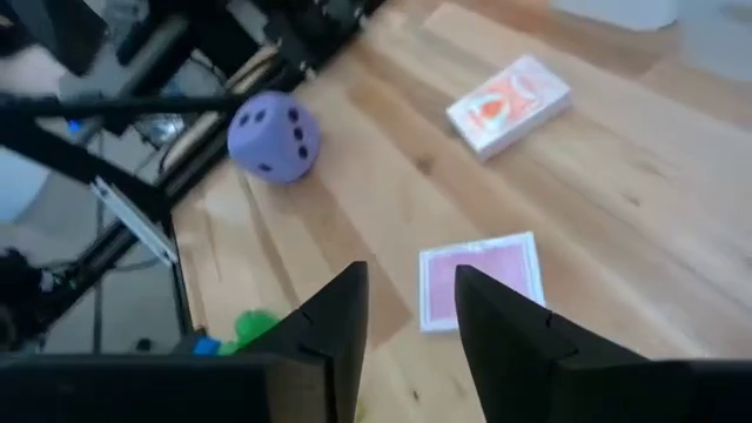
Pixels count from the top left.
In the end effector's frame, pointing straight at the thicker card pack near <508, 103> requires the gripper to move up.
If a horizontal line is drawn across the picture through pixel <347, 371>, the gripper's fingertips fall above it.
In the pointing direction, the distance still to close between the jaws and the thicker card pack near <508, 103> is 26.1 cm.
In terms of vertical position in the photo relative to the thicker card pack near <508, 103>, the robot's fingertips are further down.
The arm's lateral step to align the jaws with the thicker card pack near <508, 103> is 10.8 cm to the right.
